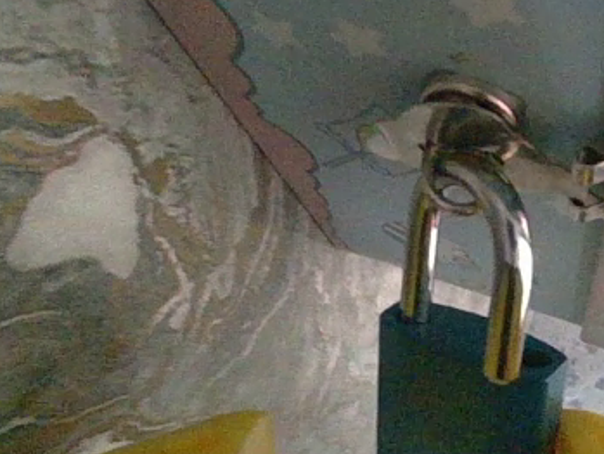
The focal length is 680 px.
What's the camera depth reading for the blue padlock @ 468,418 in centimetres?

About 8.6 centimetres.

The spot at 270,40 is how far from the camera in centimetres?

About 8.3 centimetres.

Quick one: the spot at 459,233 or the spot at 514,363, which is farther out from the camera?

The spot at 459,233.

